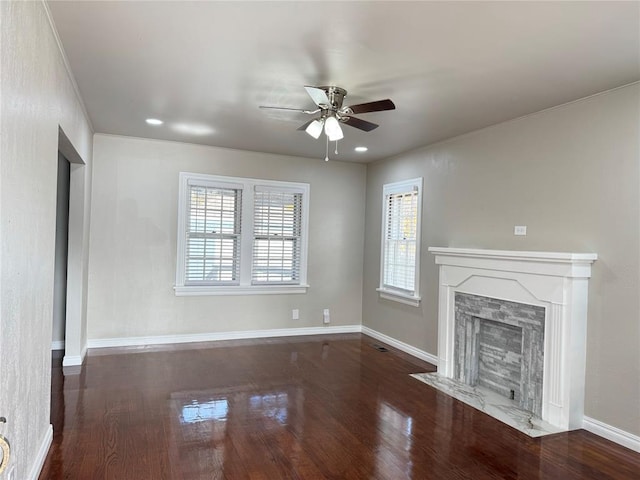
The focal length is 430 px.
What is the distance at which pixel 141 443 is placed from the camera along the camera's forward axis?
2.88 meters

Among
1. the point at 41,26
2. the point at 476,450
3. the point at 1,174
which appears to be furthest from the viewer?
the point at 476,450

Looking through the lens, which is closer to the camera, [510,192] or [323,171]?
[510,192]

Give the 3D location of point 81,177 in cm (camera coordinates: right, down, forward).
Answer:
(-247, -65, 442)

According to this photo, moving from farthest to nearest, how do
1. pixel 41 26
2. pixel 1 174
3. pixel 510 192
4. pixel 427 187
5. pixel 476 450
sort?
1. pixel 427 187
2. pixel 510 192
3. pixel 476 450
4. pixel 41 26
5. pixel 1 174

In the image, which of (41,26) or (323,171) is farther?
(323,171)

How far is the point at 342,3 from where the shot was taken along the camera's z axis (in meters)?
2.17

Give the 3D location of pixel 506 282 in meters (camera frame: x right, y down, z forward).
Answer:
(1.68, 0.38, 3.85)

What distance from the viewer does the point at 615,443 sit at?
10.2 feet

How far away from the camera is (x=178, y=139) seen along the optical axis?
5336mm

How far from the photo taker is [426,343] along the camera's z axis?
5156 millimetres

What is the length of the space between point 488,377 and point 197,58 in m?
3.82

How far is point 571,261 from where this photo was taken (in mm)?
3254

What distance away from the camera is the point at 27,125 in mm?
2014

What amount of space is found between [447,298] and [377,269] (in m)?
1.83

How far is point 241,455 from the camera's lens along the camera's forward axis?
9.07 ft

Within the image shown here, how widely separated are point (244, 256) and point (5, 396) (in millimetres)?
4169

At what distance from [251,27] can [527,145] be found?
2.75 m

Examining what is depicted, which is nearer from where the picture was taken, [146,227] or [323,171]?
[146,227]

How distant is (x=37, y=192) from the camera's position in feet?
7.39

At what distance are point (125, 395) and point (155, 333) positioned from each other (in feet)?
5.88

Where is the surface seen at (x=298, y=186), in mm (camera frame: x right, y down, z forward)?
(-313, -779, 6207)

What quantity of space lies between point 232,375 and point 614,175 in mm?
3807
